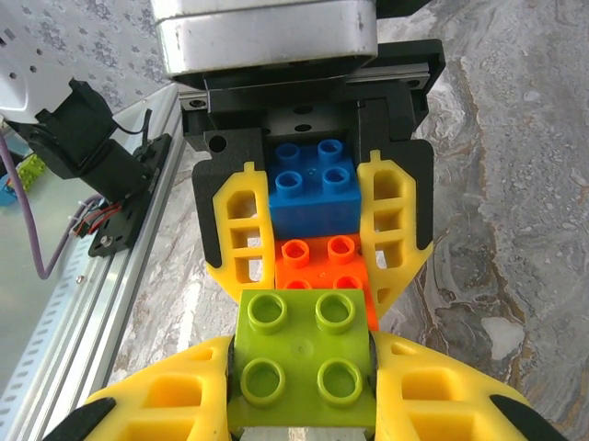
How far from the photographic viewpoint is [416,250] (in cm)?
12.9

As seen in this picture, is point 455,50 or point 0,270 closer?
point 455,50

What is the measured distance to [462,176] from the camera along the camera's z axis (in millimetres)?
244

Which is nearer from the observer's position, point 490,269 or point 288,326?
point 288,326

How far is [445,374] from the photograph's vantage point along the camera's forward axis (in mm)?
69

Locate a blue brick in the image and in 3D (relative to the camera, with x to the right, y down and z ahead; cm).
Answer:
(311, 188), at (0.5, -1.1, 12.5)

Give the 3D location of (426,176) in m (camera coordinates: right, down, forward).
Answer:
(0.045, -0.015, 0.125)

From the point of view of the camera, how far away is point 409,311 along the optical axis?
208mm

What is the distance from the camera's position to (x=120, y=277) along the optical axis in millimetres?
379

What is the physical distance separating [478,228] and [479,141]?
7.4 cm

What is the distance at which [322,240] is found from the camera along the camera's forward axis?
0.132m

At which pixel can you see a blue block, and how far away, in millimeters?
[317, 220], 127 millimeters

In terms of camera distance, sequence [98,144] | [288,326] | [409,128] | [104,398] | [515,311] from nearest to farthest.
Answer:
[104,398]
[288,326]
[409,128]
[515,311]
[98,144]

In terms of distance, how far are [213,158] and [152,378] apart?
0.077 meters

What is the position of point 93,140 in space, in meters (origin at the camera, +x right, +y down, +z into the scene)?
(-0.224, -0.089, 0.394)

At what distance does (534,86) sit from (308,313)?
27.3 cm

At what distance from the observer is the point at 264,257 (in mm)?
129

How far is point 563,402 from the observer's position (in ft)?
0.501

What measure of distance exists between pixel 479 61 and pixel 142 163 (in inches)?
15.97
